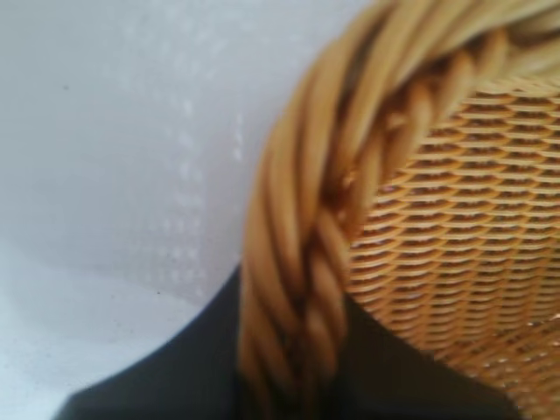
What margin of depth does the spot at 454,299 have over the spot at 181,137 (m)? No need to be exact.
0.03 m
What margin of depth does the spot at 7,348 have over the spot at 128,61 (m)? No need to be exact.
0.03 m
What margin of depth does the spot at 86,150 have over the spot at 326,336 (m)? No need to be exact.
0.06 m
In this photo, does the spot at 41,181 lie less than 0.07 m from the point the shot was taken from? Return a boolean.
false
